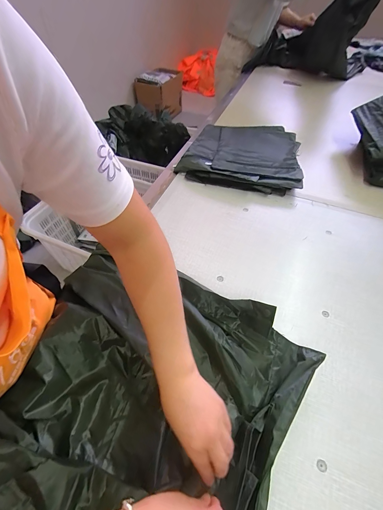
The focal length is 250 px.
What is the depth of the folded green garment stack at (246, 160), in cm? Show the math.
Edge pixels: (176, 164), (303, 178)
Real size ≈ 42.4 cm
Size in the image = √((303 - 176)² + (178 - 164)²) = 128 px
Distance from the camera = focal length × real size / size in the image = 250 × 42.4 / 128 = 82.8 cm
